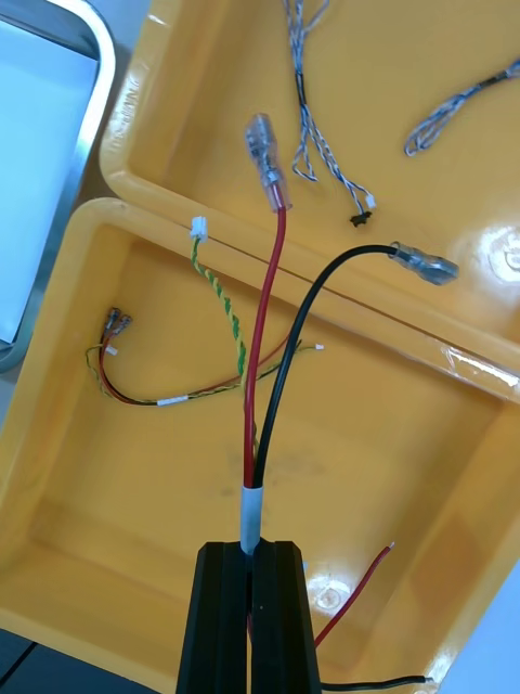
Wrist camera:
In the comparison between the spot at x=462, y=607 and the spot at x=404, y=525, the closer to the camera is the spot at x=462, y=607.
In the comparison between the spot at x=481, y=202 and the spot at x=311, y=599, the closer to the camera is the spot at x=481, y=202.
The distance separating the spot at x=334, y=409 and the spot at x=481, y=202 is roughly 18 cm.
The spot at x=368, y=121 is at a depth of 29 cm.
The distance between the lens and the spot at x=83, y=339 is 30 cm.
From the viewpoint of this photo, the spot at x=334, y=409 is 33 cm away.
